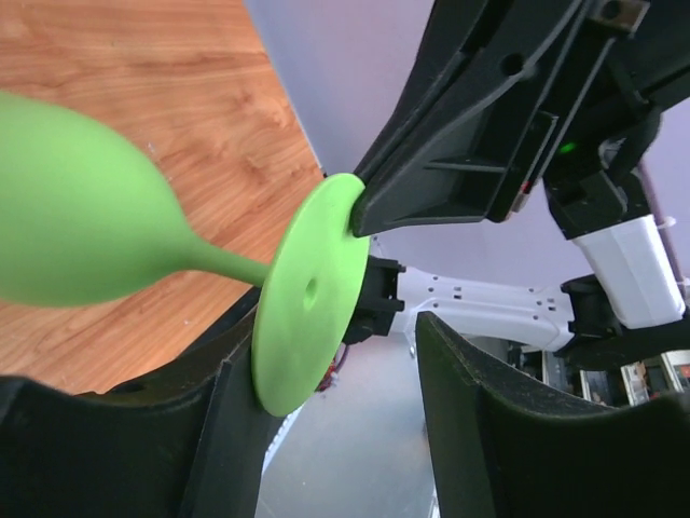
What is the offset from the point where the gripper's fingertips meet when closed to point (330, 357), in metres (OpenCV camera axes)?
(-0.007, 0.015, 0.000)

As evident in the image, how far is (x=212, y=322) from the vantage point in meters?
0.431

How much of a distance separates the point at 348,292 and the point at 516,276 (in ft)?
2.251

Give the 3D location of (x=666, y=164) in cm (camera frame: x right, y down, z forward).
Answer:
(44.0, -13.7, 58.1)

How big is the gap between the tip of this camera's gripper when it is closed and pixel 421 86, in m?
0.086

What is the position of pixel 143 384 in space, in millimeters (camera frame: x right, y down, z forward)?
(-37, 22, 75)

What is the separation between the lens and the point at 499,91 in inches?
5.78

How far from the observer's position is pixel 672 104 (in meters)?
0.230

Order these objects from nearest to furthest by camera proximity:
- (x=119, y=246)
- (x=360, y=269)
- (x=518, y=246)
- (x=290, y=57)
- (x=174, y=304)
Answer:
(x=119, y=246), (x=360, y=269), (x=174, y=304), (x=290, y=57), (x=518, y=246)

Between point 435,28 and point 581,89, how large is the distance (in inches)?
2.60

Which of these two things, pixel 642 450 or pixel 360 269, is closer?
pixel 642 450

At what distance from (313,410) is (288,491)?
98mm

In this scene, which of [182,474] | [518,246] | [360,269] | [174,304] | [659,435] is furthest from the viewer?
[518,246]

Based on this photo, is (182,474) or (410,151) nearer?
(182,474)

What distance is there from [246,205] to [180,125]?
4.52 inches

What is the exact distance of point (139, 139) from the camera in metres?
0.403

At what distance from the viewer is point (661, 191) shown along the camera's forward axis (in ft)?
1.975

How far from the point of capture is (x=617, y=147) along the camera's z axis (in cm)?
25.5

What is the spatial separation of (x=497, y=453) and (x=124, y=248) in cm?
12.1

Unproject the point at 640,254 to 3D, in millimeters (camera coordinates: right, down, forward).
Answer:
(228, -7, 329)

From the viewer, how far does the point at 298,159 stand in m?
0.638

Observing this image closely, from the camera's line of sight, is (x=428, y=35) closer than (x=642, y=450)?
No

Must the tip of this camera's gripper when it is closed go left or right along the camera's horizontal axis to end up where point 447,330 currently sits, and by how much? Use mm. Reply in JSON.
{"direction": "right", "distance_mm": 27}

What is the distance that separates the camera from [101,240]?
0.128 metres

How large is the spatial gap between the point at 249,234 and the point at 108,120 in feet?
0.617

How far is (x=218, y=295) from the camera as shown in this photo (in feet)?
1.456

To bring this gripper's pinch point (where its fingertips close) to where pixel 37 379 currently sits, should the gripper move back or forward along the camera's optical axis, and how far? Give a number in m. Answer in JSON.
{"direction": "forward", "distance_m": 0.139}
